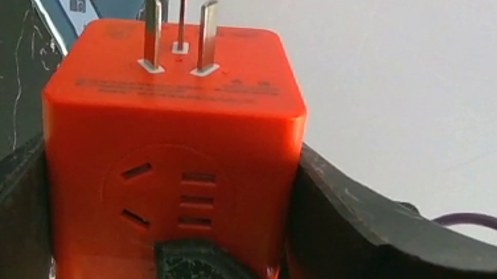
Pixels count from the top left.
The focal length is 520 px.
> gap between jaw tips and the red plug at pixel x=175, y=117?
Approx. 0.041 m
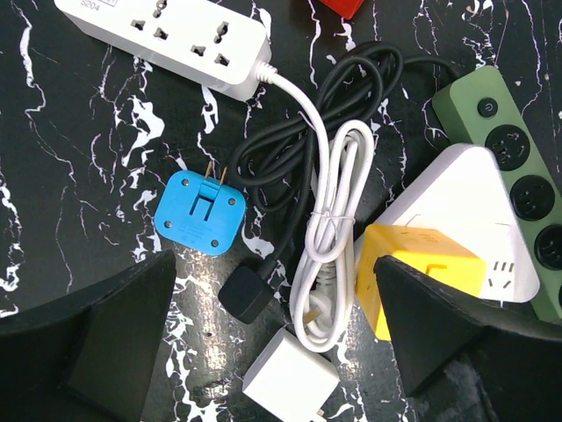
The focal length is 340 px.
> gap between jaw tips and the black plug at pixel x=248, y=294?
Approx. 0.114 m
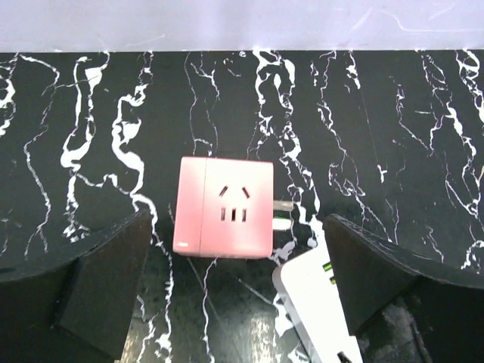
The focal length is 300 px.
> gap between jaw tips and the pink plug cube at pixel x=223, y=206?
Approx. 0.032 m
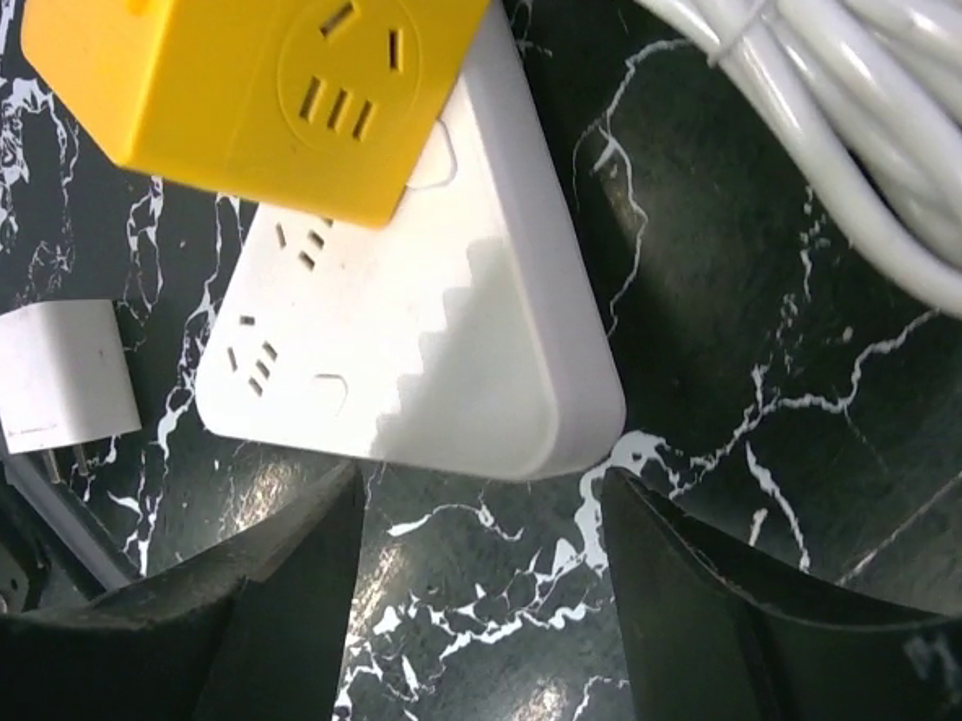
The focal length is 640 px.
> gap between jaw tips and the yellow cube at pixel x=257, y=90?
Approx. 0.091 m
